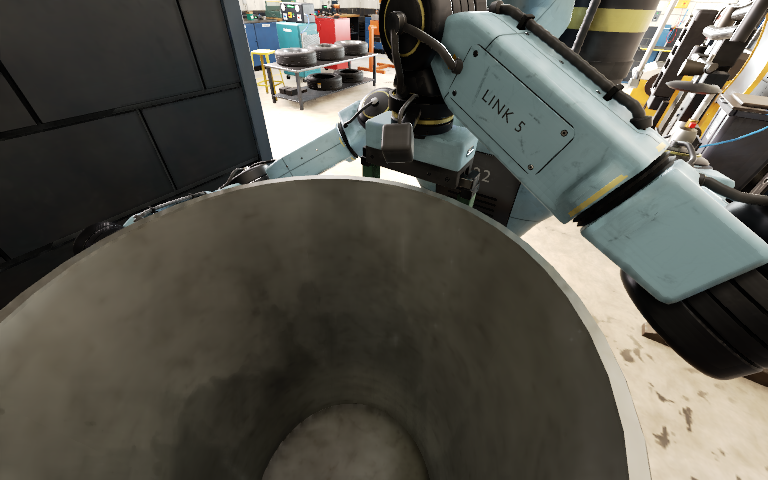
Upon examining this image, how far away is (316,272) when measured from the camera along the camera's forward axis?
0.338 meters

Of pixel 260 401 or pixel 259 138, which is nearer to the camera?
pixel 260 401

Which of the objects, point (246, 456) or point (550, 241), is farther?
point (550, 241)

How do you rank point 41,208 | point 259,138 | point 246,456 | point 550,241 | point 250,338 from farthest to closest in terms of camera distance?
point 550,241 > point 259,138 > point 41,208 > point 246,456 > point 250,338

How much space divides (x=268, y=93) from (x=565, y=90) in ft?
19.289

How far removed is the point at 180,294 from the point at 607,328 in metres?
2.030

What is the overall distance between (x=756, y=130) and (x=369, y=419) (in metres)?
3.553

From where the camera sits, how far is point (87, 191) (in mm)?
597

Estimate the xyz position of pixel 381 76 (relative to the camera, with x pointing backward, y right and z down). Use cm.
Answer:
(-641.5, -5.3, -346.2)

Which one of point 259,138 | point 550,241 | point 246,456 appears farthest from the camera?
point 550,241

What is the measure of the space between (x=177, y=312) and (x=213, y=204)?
97 mm

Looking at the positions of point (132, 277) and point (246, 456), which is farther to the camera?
point (246, 456)

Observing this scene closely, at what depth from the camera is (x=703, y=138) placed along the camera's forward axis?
8.781 ft

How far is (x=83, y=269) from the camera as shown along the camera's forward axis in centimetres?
18.9

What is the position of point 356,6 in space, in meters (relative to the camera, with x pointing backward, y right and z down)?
(-8.949, -0.812, -6.897)

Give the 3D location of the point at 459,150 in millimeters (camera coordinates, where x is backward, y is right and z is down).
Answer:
(-282, 70, -83)

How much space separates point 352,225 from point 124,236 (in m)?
0.176

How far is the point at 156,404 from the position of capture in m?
0.248

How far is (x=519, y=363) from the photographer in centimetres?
22.1

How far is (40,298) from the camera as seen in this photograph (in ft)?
0.554

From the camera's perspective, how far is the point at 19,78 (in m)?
0.477

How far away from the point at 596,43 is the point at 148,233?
2.098 feet

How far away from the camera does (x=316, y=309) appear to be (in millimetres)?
371
